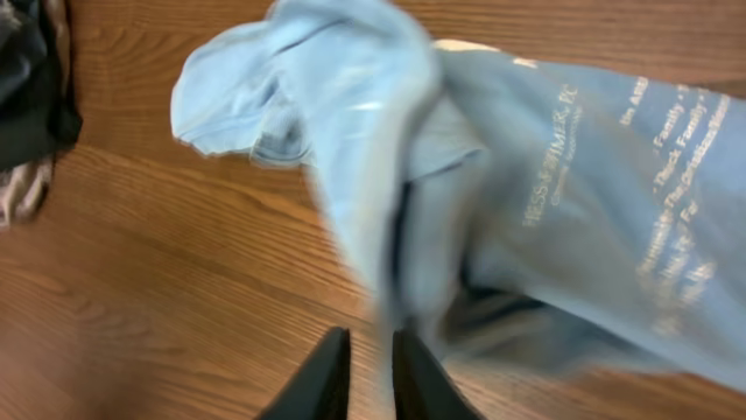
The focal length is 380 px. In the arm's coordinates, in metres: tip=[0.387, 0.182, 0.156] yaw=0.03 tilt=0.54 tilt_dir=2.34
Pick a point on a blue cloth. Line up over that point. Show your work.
Blue cloth: pixel (529, 184)
Where the gripper would land: (456, 261)
Gap right in the image ~ 0.038 m
Gap up in the image ~ 0.043 m
Image right, in the arm's axes = (cos(yaw), sin(yaw)) = (cos(0.03), sin(0.03)) = (1.000, 0.030)
Image up, in the arm's axes = (-sin(yaw), cos(yaw)) = (-0.030, 1.000)
Move = gap right * image right + gap up * image up = 0.038 * (1.000, 0.030) + 0.043 * (-0.030, 1.000) = (0.037, 0.044) m
Target = tip + move = (0.387, 0.182) + (0.037, 0.044) = (0.424, 0.226) m
Distance to move = sqrt(0.037**2 + 0.044**2) = 0.057 m
Lined up to begin with (within 0.02 m)? 0.057 >= 0.02, so no
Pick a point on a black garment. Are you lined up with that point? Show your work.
Black garment: pixel (40, 118)
Where the gripper would land: (456, 261)
Gap right in the image ~ -0.411 m
Gap up in the image ~ 0.111 m
Image right, in the arm's axes = (cos(yaw), sin(yaw)) = (cos(0.03), sin(0.03)) = (1.000, 0.030)
Image up, in the arm's axes = (-sin(yaw), cos(yaw)) = (-0.030, 1.000)
Move = gap right * image right + gap up * image up = -0.411 * (1.000, 0.030) + 0.111 * (-0.030, 1.000) = (-0.414, 0.099) m
Target = tip + move = (0.387, 0.182) + (-0.414, 0.099) = (-0.027, 0.281) m
Distance to move = sqrt((-0.414)**2 + 0.099**2) = 0.426 m
Lined up (within 0.02 m)? 0.426 >= 0.02, so no
